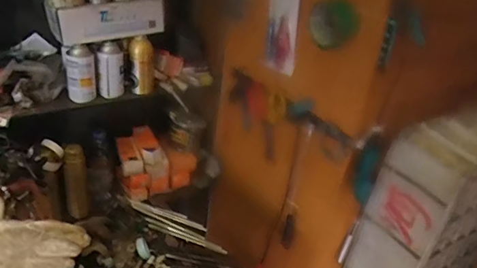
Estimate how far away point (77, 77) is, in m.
0.955
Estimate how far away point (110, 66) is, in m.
0.998
